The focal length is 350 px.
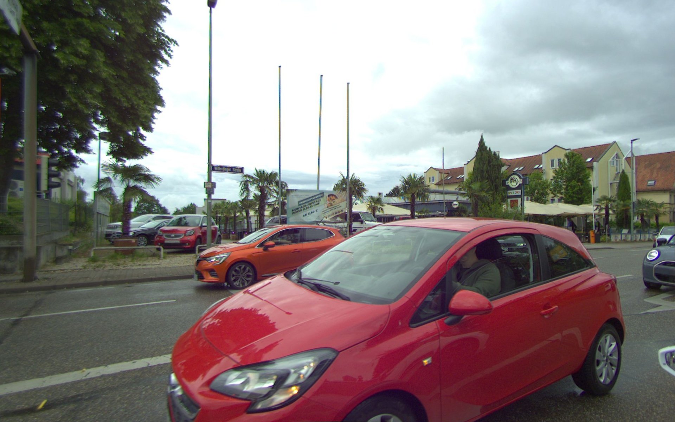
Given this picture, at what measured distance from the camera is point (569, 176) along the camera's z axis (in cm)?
4807

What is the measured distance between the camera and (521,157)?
66903 millimetres

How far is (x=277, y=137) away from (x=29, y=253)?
28.1 ft

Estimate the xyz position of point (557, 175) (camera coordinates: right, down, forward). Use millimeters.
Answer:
(31302, -5223, 49748)

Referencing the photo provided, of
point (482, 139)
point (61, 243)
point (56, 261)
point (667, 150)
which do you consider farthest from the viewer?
point (667, 150)

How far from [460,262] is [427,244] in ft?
3.40

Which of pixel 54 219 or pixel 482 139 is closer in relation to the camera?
pixel 54 219

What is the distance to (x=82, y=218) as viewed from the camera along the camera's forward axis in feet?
64.0

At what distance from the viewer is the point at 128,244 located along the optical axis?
11539mm

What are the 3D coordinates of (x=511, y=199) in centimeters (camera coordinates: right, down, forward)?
(1127, -85, 2274)

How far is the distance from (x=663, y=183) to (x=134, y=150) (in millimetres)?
90620

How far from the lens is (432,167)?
79.5m

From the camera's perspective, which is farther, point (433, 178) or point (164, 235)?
point (433, 178)

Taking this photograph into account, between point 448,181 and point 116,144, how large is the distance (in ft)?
227

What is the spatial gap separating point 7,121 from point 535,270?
18326mm

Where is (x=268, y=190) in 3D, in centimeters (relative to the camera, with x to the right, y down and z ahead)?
(-284, -88, 1372)

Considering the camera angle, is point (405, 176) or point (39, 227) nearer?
point (39, 227)

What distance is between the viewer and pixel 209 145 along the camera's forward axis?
39.5 ft

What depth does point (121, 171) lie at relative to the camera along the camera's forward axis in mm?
11629

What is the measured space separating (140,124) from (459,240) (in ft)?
55.2

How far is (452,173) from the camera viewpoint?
7700cm

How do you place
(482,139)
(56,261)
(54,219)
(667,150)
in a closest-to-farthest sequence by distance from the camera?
1. (56,261)
2. (54,219)
3. (482,139)
4. (667,150)

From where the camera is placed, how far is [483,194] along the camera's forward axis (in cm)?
2109
